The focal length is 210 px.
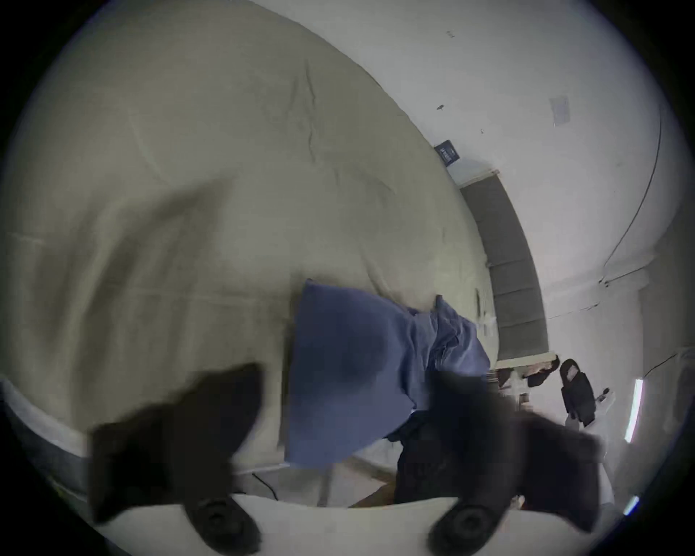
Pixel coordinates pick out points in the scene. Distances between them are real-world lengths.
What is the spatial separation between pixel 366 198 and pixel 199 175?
18.1 cm

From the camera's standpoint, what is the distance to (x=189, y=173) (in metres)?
0.093

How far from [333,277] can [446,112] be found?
1.223m

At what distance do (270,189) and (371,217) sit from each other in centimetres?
12.5

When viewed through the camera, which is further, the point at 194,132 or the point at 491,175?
the point at 491,175

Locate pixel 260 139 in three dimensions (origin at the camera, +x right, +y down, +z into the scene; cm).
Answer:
(-7.4, -11.7, 13.8)

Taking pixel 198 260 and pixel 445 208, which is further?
pixel 445 208

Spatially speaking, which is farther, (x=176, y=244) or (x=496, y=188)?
(x=496, y=188)

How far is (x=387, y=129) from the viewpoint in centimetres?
39.8

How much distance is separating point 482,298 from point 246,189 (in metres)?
0.918

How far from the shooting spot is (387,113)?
1.548 ft

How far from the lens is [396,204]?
0.295m

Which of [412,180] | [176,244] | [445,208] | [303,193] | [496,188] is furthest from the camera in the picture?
[496,188]

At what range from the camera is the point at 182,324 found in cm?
8.2

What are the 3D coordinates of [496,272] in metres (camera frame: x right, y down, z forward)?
(0.788, -0.034, 0.904)

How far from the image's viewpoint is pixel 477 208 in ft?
3.541

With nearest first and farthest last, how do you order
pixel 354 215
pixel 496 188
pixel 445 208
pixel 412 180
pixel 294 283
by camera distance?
pixel 294 283, pixel 354 215, pixel 412 180, pixel 445 208, pixel 496 188

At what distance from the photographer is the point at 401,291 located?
0.809ft

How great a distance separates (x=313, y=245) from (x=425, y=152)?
2.549 ft

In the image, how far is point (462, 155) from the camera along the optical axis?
3.415 feet

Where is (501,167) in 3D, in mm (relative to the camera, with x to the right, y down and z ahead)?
(1093, -792, 1046)

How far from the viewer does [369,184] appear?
24.6 cm

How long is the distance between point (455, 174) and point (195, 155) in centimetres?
153.0
